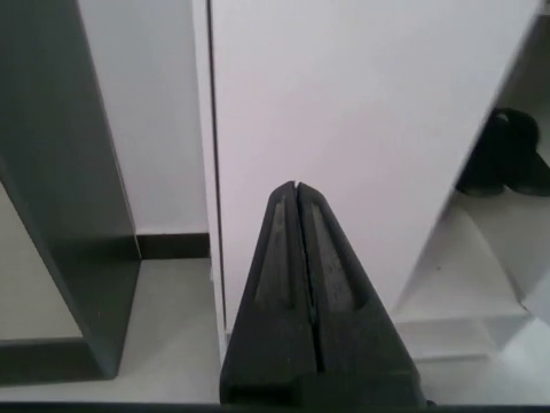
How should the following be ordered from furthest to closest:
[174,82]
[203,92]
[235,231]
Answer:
[174,82] > [235,231] > [203,92]

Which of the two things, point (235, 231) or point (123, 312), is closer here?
point (235, 231)

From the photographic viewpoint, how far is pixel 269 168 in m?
0.343

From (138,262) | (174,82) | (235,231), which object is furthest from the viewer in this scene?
(138,262)

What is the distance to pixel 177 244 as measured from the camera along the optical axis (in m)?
0.736

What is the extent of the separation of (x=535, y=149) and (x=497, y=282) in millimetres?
222

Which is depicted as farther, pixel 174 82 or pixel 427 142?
pixel 174 82

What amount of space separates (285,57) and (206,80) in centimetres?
6.1

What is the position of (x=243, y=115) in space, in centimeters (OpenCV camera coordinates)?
(-2.6, -7.4, 30.5)

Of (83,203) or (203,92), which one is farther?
(83,203)

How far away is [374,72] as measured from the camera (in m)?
0.297

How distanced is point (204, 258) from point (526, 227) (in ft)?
1.855

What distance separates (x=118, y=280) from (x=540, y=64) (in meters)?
0.721

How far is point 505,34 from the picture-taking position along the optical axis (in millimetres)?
291

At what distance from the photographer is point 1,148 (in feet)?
0.996

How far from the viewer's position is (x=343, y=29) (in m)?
0.272

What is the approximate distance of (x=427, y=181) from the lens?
0.377 meters

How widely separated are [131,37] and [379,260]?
428 mm

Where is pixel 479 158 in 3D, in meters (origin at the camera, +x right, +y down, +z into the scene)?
(0.257, -0.060, 0.477)

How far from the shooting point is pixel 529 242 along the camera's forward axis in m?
0.566

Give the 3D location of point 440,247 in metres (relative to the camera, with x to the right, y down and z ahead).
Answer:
(0.283, 0.070, 0.646)

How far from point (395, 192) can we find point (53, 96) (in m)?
0.372

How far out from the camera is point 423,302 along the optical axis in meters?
0.573
